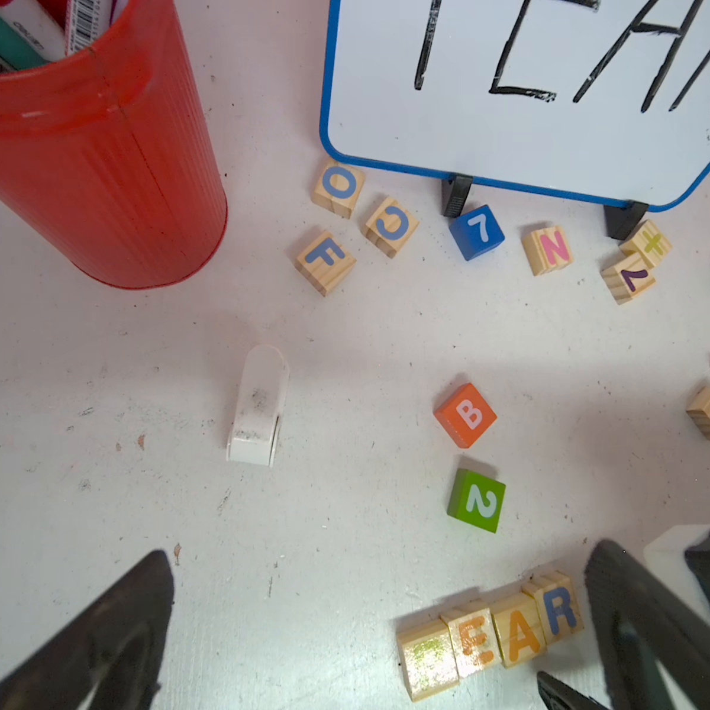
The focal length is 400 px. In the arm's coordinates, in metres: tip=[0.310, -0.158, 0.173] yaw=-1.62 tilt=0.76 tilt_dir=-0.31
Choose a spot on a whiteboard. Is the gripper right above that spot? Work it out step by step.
Whiteboard: pixel (560, 134)
Spot straight below the gripper: (301, 505)
Error right in the picture ≈ 0.168 m
Error up in the picture ≈ 0.233 m
Picture right, in the arm's axes = (cos(yaw), sin(yaw)) = (cos(-1.62), sin(-1.62)) = (-0.049, -0.999)
Picture up, in the arm's axes = (-sin(yaw), cos(yaw)) = (0.999, -0.049)
Move = error right × picture right + error up × picture up = 0.168 × (-0.049, -0.999) + 0.233 × (0.999, -0.049) = (0.225, -0.179) m
Goal = tip + move = (0.310, -0.158) + (0.225, -0.179) = (0.535, -0.337) m
Distance to move = √(0.225² + (-0.179)²) = 0.288 m
Lined up (within 0.02 m)? 0.288 ≥ 0.02, so no
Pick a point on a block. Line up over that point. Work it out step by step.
Block: pixel (465, 415)
Spot straight below the gripper: (301, 505)
Error right in the picture ≈ 0.107 m
Error up in the picture ≈ 0.052 m
Picture right, in the arm's axes = (cos(yaw), sin(yaw)) = (cos(-1.62), sin(-1.62)) = (-0.049, -0.999)
Picture up, in the arm's axes = (-sin(yaw), cos(yaw)) = (0.999, -0.049)
Move = error right × picture right + error up × picture up = 0.107 × (-0.049, -0.999) + 0.052 × (0.999, -0.049) = (0.047, -0.109) m
Goal = tip + move = (0.310, -0.158) + (0.047, -0.109) = (0.357, -0.267) m
Distance to move = √(0.047² + (-0.109)²) = 0.119 m
Lined up already (within 0.02 m)? 0.119 ≥ 0.02, so no
